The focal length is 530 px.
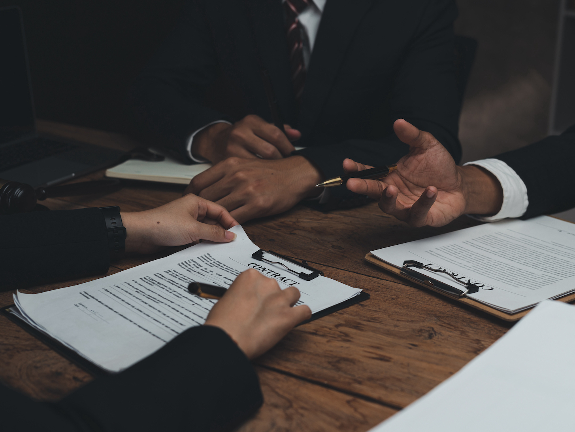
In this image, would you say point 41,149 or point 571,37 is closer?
point 41,149

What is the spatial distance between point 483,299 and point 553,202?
1.46 feet

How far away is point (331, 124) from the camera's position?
1.61 m

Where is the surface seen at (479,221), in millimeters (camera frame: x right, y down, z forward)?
(373, 10, 1021)

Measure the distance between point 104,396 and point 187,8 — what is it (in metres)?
1.47

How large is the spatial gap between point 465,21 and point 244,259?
9.07 ft

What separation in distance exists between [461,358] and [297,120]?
1107mm

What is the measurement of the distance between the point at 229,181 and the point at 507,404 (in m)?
0.68

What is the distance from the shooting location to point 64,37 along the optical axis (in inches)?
88.6

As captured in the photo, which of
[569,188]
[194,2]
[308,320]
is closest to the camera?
[308,320]

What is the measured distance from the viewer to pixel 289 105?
5.31ft

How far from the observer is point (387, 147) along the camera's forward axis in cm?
124

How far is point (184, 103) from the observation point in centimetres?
151

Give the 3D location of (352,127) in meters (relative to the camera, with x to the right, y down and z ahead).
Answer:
(0.20, -0.28, 1.65)

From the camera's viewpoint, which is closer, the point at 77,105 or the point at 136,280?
the point at 136,280

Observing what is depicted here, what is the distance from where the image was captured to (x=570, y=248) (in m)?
0.87

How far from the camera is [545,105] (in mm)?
2955

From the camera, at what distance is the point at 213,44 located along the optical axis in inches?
67.3

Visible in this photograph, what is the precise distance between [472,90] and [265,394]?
3020mm

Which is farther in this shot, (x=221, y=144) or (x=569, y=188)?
(x=221, y=144)

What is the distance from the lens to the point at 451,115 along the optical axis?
1.42 meters

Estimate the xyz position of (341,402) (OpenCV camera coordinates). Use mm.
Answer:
(55, 189, 538)

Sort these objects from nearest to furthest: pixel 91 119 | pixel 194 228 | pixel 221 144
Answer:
1. pixel 194 228
2. pixel 221 144
3. pixel 91 119
